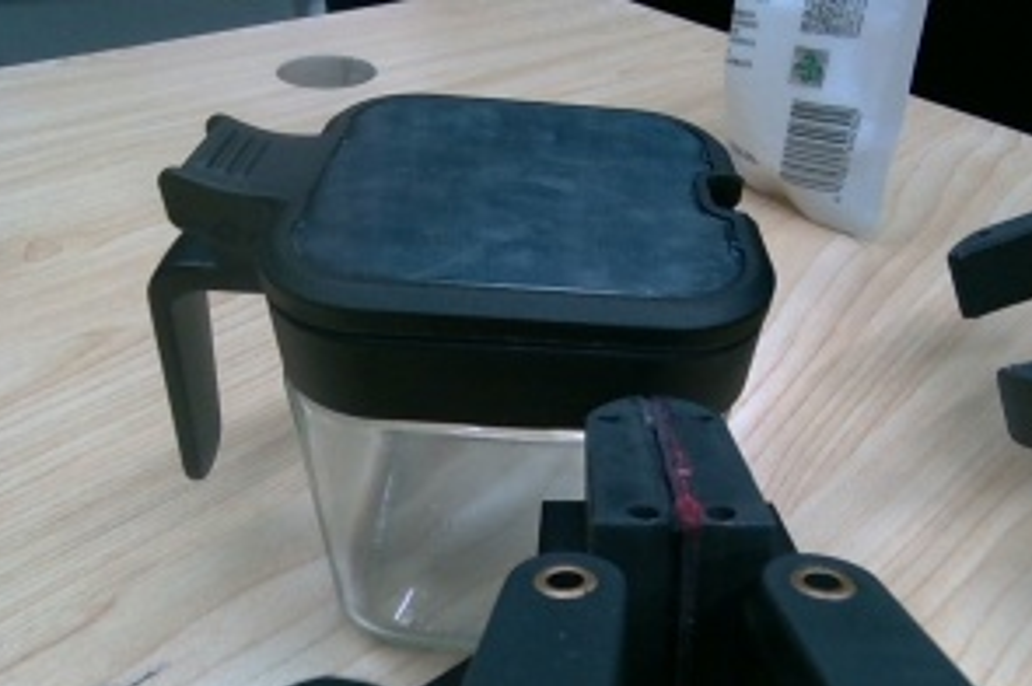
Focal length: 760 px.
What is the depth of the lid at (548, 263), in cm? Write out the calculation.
Real size ≈ 8.7 cm
Endpoints: (222, 246), (770, 275)
Apparent size = sqrt((770 - 222)^2 + (275 - 246)^2) = 549 px
Distance from the camera = focal length * real size / apparent size = 760 * 8.7 / 549 = 12.0 cm
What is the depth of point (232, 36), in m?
0.417
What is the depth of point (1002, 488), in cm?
20.3
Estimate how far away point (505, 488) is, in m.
0.120
